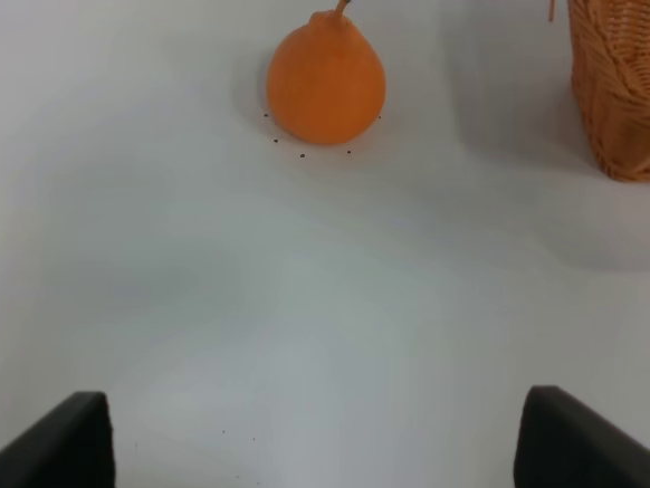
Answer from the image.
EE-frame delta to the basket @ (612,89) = 19 centimetres right, 1 centimetre up, 33 centimetres forward
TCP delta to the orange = 2 centimetres right, 2 centimetres up, 36 centimetres forward
